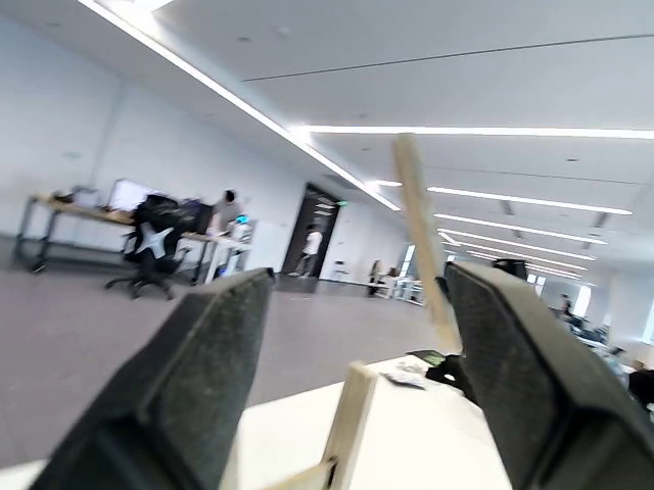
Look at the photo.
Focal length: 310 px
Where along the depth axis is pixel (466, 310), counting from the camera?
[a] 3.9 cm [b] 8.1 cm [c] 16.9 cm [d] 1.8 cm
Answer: b
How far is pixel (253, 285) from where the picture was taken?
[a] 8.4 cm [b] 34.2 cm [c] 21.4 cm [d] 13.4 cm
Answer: a
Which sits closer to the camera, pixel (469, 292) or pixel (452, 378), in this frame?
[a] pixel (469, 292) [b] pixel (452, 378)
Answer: a
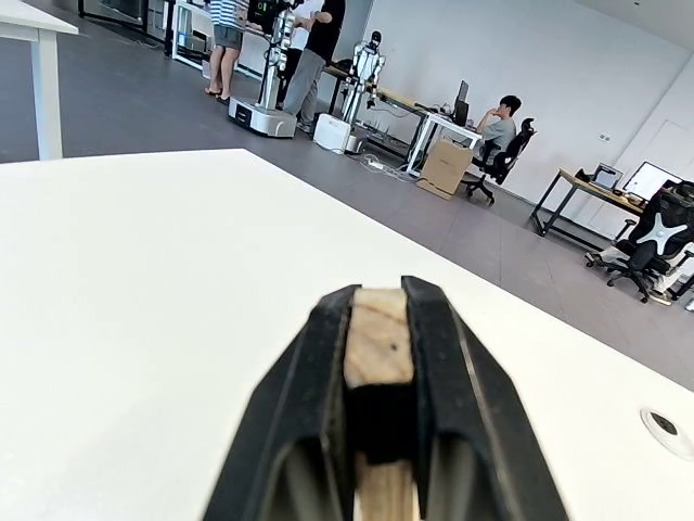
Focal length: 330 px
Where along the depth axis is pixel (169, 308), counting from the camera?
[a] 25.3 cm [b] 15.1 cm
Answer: a
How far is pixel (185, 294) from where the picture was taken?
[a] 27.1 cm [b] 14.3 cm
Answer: a
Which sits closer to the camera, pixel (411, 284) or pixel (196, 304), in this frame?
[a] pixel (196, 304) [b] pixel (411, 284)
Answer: b
